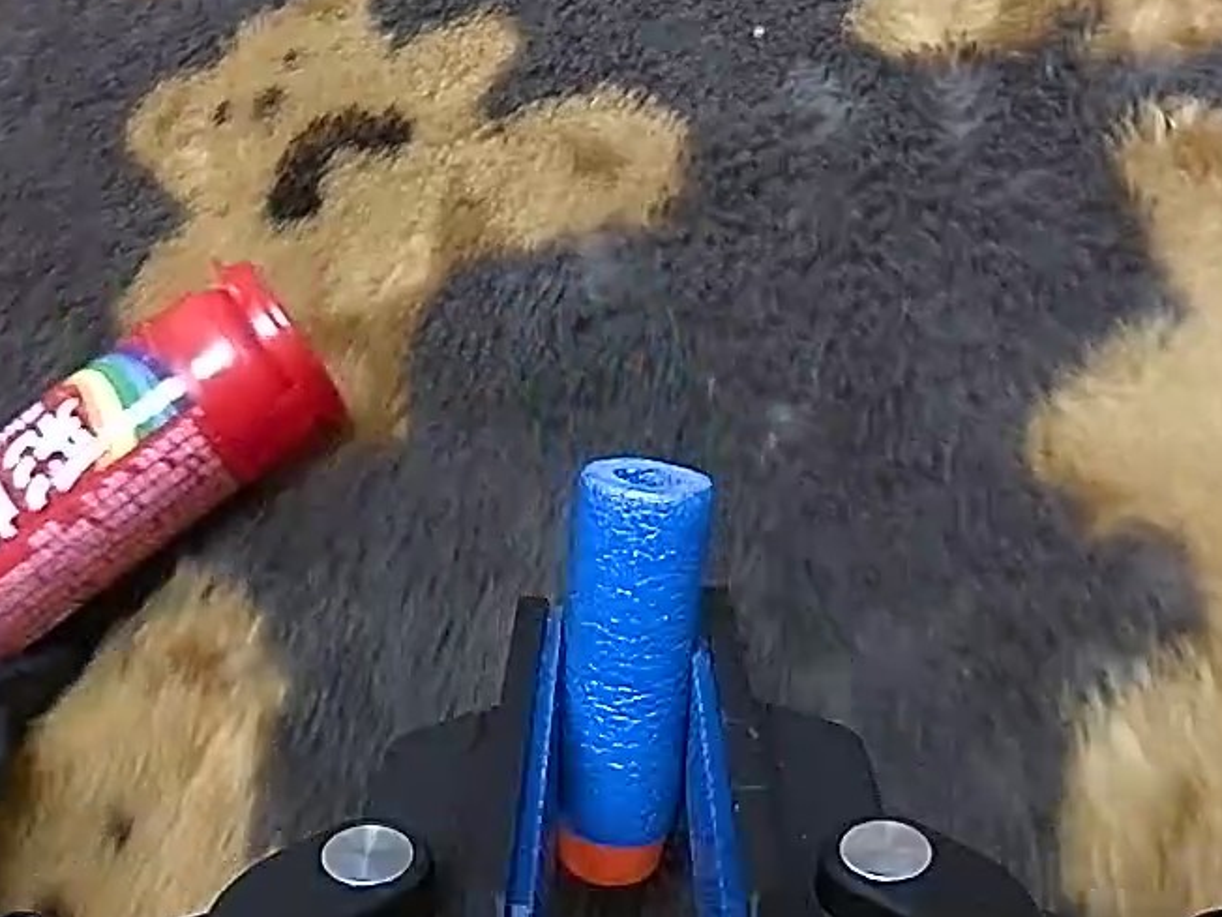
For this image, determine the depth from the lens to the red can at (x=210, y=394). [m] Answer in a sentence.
Measured from the camera, the red can at (x=210, y=394) is 0.159 meters away.
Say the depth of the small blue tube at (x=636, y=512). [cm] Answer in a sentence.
The small blue tube at (x=636, y=512) sits 10.4 centimeters from the camera.
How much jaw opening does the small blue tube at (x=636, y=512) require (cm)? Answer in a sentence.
The true width of the small blue tube at (x=636, y=512) is 1.2 centimeters.
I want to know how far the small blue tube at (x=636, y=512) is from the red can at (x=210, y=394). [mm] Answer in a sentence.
Going straight from the small blue tube at (x=636, y=512) to the red can at (x=210, y=394) covers 81 millimeters.
